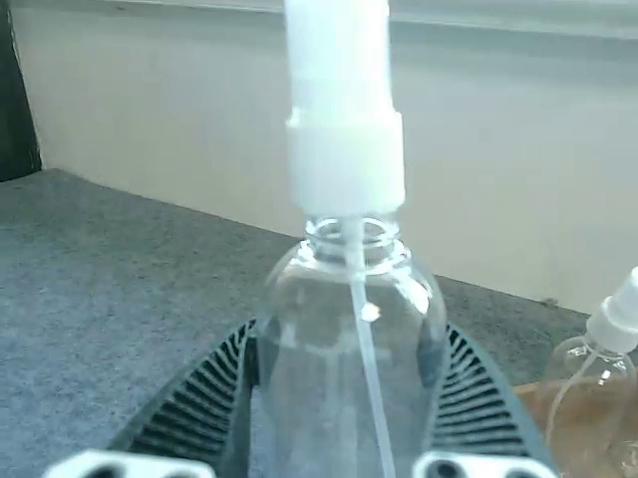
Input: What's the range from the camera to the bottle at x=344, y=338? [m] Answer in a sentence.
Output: The distance from the camera to the bottle at x=344, y=338 is 0.095 metres.
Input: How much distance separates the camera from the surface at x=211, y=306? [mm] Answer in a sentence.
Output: The surface at x=211, y=306 appears at a camera distance of 406 millimetres.
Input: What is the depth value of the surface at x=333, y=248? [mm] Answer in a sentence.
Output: In this image, the depth of the surface at x=333, y=248 is roughly 95 millimetres.
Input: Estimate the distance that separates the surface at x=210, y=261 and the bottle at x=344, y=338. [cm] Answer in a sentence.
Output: In the real scene, the surface at x=210, y=261 and the bottle at x=344, y=338 are separated by 39.8 centimetres, point to point.
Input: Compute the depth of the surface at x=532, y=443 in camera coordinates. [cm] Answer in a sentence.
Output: In camera coordinates, the surface at x=532, y=443 has a depth of 8.2 centimetres.
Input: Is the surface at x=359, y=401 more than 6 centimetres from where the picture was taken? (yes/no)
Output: Yes.
